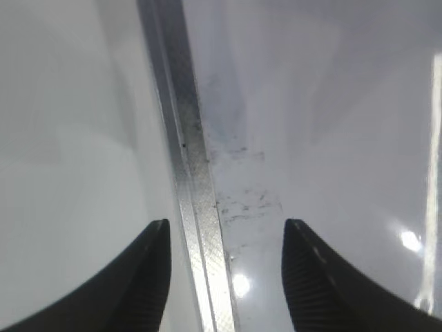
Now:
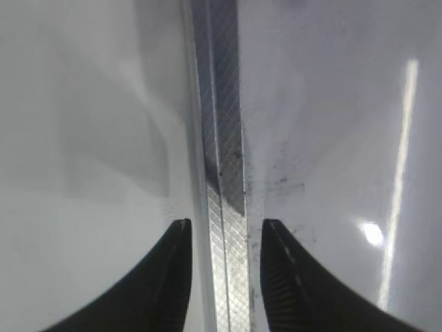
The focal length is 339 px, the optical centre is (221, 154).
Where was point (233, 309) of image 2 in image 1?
[211, 272]
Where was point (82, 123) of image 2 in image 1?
[65, 106]
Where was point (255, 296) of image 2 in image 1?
[231, 259]
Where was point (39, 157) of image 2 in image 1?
[32, 136]
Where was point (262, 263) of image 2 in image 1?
on the gripper
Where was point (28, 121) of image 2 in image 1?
[21, 106]
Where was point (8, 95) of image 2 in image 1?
[4, 86]
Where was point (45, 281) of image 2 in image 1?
[45, 245]
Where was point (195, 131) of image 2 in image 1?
[163, 110]
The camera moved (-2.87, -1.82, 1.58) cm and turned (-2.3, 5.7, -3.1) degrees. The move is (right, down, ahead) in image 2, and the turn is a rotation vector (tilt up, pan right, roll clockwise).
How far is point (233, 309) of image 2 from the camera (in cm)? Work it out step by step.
Match in image 1: (211, 272)
Lens distortion: small
Without the rotation = (211, 272) rotated by (2.3, -5.7, 3.1) degrees = (171, 256)
Shift in x = 171 - 233 = -62 px
Pixels from centre = 171 - 221 = -50 px
Depth = (focal length · move right - pixels from centre · move ahead) / shift = (339 · (-2.87) - (-50) · 1.58) / (-62) = (-972.93 - (-79)) / (-62) = -893.93 / (-62) = 14.4 cm
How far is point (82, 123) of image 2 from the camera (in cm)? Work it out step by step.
Match in image 1: (65, 106)
Lens distortion: small
Without the rotation = (65, 106) rotated by (2.3, -5.7, 3.1) degrees = (24, 79)
Shift in x = 24 - 82 = -58 px
Pixels from centre = 24 - 221 = -197 px
Depth = (focal length · move right - pixels from centre · move ahead) / shift = (339 · (-2.87) - (-197) · 1.58) / (-58) = (-972.93 - (-311.26)) / (-58) = -661.67 / (-58) = 11.4 cm
